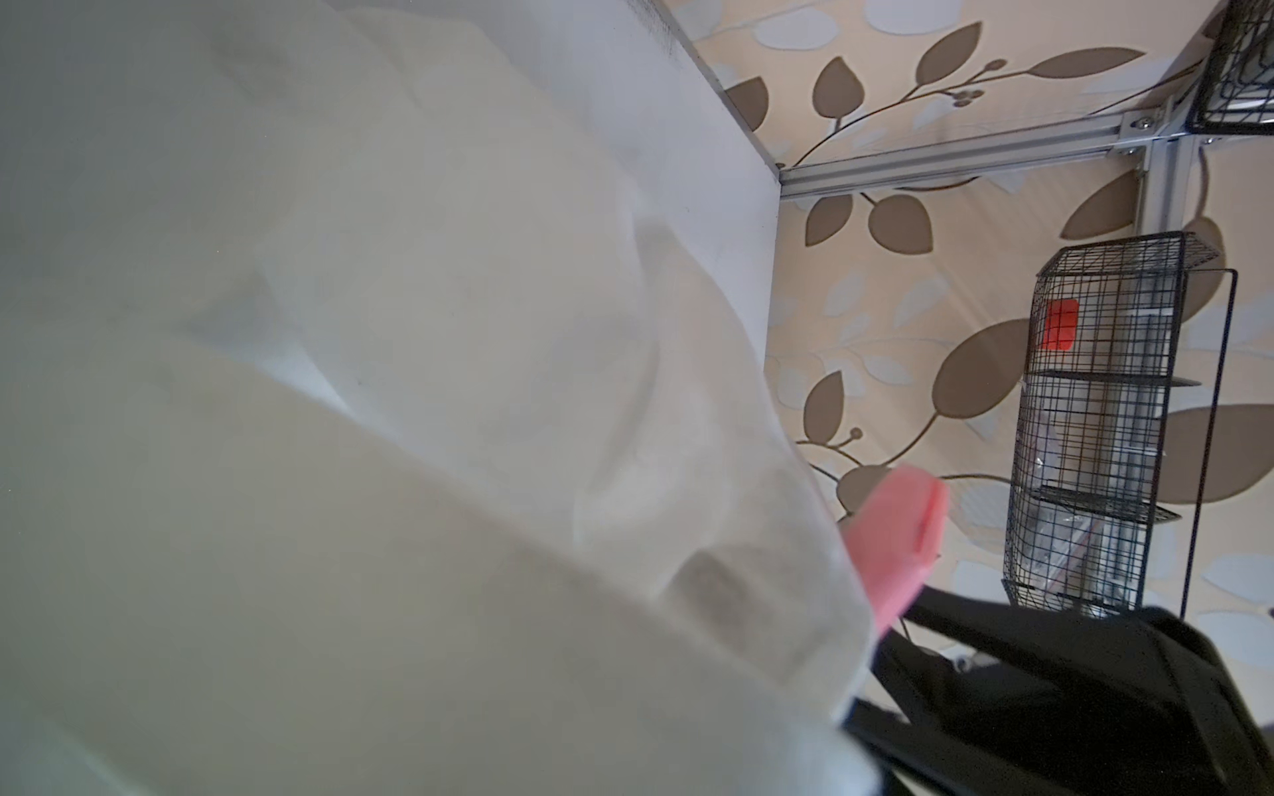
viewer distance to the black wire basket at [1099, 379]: 48.7 centimeters
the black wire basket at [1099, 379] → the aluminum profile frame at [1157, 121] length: 25.6 centimeters
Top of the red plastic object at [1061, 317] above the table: 31.1 centimeters
